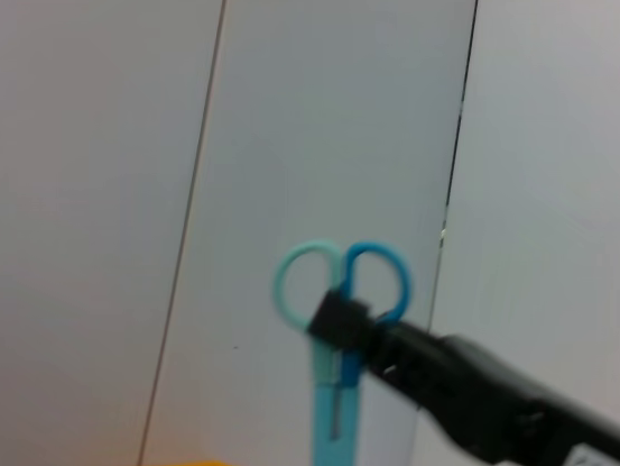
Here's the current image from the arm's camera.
Measured from the camera, the spot at <396, 88> is 72 centimetres away.
Measured from the camera, the spot at <560, 140> is 77 centimetres away.
Measured from the camera, the spot at <128, 163> is 46 centimetres away.
Measured from the camera, the spot at <447, 136> is 82 centimetres away.
Measured from the camera, the spot at <311, 120> is 61 centimetres away.
Measured from the camera, the spot at <400, 103> is 73 centimetres away.
The camera sees the spot at <275, 47> at a depth of 57 centimetres.
